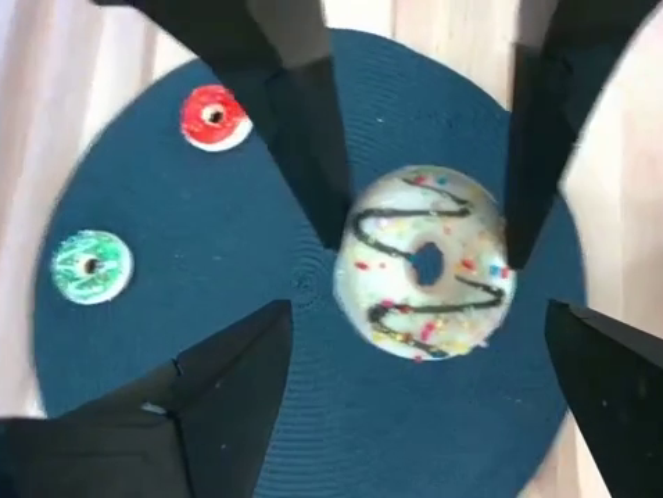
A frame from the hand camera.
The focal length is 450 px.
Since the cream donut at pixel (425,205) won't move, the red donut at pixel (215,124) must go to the right in the image to meet it.
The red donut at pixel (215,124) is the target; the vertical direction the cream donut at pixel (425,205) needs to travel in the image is up.
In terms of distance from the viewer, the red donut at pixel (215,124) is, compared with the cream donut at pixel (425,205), farther.
